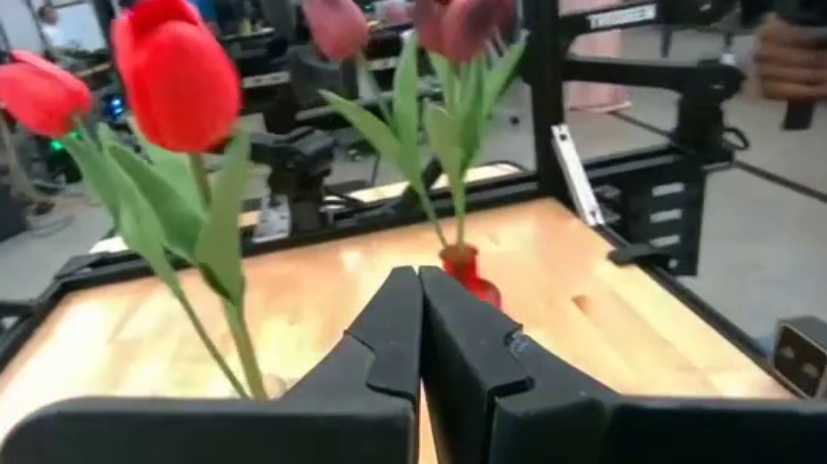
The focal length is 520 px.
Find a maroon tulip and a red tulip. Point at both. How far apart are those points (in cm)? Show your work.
Maroon tulip: at (338, 23), depth ~ 33.6 cm
Red tulip: at (42, 95), depth ~ 25.8 cm
Difference in the image plane ~ 15.8 cm
Depth difference = 33.6 - 25.8 = 7.8 cm
Total distance = sqrt(difference in the image plane**2 + depth difference**2) = sqrt(15.8**2 + 7.8**2) = 17.6 cm
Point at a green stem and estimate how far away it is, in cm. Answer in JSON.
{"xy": [234, 316], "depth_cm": 23.9}
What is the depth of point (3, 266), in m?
3.017
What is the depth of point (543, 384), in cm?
6.0
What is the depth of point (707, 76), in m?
0.720
